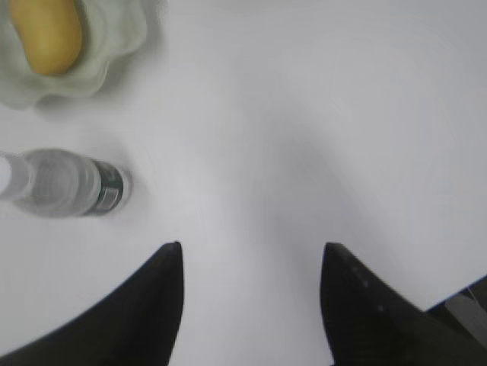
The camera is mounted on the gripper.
- the bottle at (48, 182) along-axis distance ahead of gripper: 6 inches
- the bottle at (48, 182) L/R of the fingertips: left
